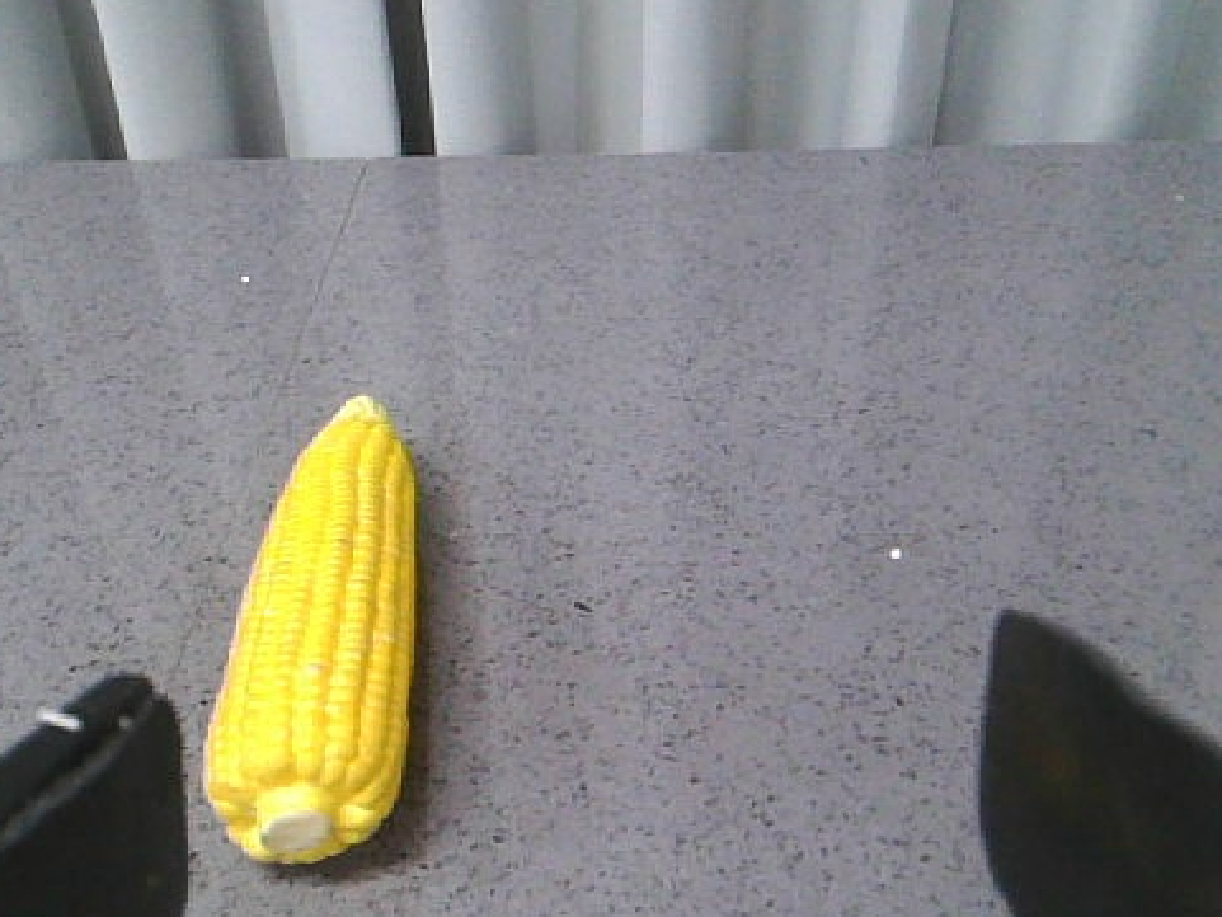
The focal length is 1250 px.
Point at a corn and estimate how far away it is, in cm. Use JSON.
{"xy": [311, 720], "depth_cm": 30.1}
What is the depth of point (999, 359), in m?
0.510
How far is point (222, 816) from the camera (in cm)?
30.8
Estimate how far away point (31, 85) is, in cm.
69.1
